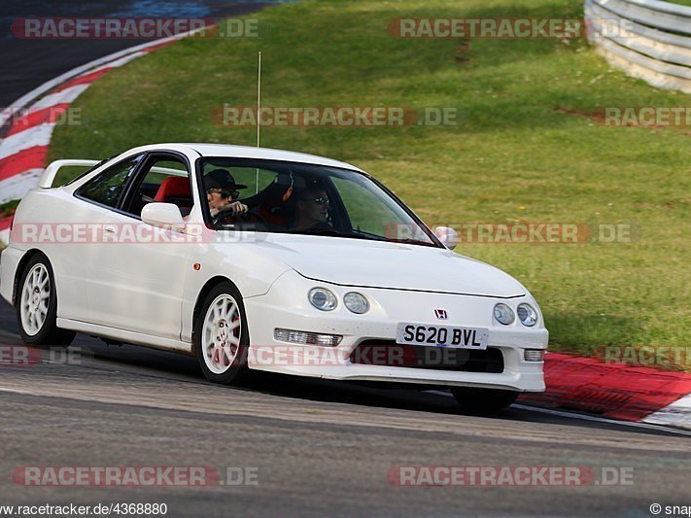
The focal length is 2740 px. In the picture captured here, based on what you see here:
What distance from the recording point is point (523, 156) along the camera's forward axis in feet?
117

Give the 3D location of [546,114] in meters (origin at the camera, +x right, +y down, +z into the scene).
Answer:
(2.87, -2.07, 39.07)

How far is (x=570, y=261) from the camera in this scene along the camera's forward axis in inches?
959

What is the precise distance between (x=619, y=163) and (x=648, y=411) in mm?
18515

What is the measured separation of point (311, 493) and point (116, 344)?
349 inches

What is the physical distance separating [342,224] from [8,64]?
96.2ft

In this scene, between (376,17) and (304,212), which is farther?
(376,17)

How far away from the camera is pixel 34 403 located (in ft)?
40.0

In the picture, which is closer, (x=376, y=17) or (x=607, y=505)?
(x=607, y=505)

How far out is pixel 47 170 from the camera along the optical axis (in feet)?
64.4

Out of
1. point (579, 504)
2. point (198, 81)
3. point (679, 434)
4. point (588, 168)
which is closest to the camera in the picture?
point (579, 504)

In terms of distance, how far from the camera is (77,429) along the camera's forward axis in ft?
36.1

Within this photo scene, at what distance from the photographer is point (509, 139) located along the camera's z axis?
122 feet

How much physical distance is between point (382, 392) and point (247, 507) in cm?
839

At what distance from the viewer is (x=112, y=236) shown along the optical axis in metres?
17.2

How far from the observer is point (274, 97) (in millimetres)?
40715

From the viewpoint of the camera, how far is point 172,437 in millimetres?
10818

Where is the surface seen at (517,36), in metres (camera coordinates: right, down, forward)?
(2.96, -3.83, 47.11)

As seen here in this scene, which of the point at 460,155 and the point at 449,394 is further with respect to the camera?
the point at 460,155

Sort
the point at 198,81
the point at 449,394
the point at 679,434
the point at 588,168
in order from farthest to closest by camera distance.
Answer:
1. the point at 198,81
2. the point at 588,168
3. the point at 449,394
4. the point at 679,434

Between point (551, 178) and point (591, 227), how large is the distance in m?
5.40

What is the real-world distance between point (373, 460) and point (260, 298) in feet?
13.8

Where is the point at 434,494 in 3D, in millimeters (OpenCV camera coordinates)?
(308, 810, 9423)
